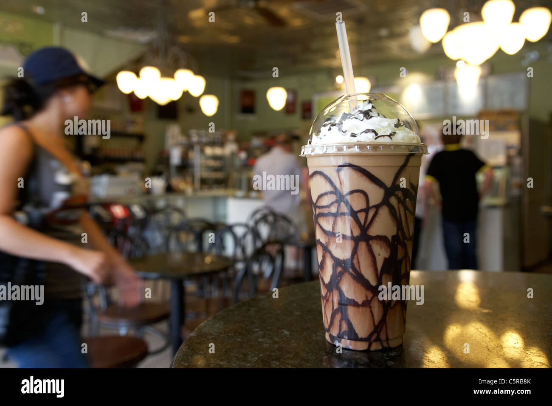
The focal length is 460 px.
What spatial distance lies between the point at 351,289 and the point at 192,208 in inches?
292

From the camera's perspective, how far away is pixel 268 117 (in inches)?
452

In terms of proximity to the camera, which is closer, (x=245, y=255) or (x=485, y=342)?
(x=485, y=342)

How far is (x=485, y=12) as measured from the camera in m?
3.34

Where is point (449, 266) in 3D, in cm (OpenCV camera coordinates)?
(185, 68, 486)

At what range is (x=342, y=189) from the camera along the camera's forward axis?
78 centimetres

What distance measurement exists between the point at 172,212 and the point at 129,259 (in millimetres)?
4601

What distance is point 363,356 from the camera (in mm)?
762

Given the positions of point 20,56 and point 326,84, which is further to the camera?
point 326,84

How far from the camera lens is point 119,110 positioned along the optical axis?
9242 mm

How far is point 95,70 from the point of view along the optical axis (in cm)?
773

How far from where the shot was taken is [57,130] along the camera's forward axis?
5.31ft

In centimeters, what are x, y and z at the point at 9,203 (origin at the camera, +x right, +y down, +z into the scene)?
(-81, 0, 139)

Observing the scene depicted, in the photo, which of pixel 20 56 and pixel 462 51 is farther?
pixel 20 56

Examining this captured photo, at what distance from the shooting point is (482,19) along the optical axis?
4.14 meters

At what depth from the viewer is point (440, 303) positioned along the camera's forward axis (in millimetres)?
1062

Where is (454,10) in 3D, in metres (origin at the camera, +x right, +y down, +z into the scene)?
(2.40, -2.59, 6.12)

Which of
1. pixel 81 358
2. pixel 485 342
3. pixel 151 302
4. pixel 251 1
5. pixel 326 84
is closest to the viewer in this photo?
pixel 485 342

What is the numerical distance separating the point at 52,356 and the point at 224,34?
7.06 m

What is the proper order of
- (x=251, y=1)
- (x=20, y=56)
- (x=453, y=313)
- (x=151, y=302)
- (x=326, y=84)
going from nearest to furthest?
(x=453, y=313), (x=151, y=302), (x=251, y=1), (x=20, y=56), (x=326, y=84)

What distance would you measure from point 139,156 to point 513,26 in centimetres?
760

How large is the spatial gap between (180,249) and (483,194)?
3164mm

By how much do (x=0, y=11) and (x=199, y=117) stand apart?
16.2 ft
